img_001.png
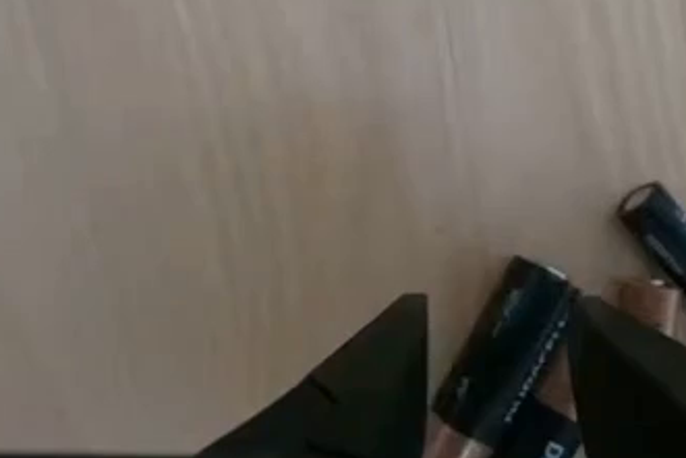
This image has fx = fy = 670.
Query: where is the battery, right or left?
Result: Right
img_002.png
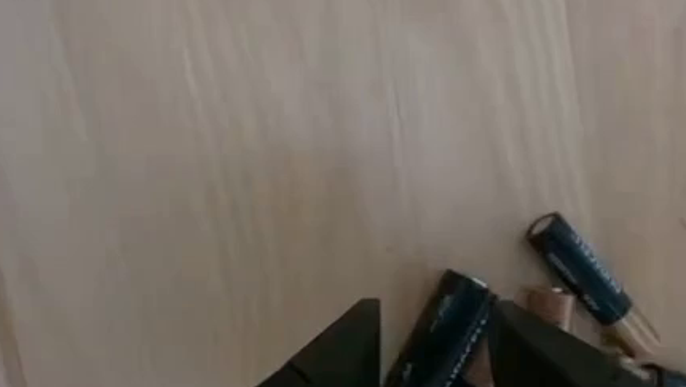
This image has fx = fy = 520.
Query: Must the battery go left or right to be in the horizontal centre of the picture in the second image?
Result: Left
